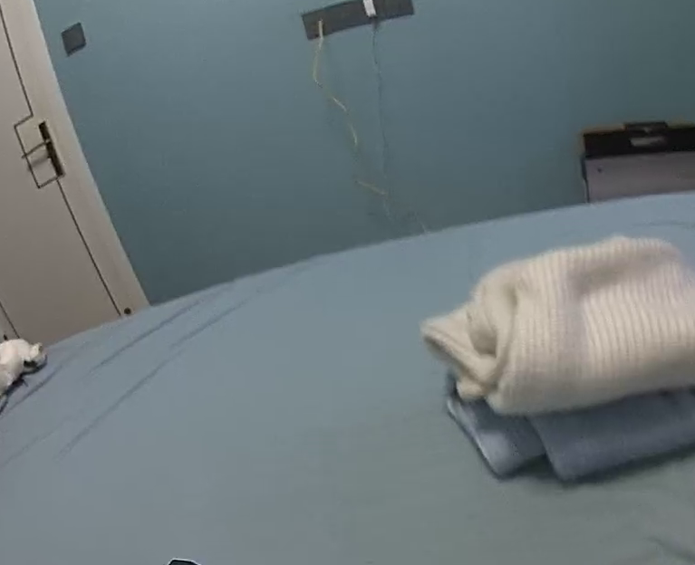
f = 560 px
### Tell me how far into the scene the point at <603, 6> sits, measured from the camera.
approximately 61.0 inches

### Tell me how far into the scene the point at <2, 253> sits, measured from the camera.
approximately 83.7 inches

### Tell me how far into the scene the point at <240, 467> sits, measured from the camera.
approximately 25.7 inches

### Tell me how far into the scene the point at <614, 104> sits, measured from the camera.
approximately 66.3 inches

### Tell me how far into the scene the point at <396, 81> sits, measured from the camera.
approximately 69.0 inches

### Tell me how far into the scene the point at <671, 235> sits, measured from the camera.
approximately 32.4 inches

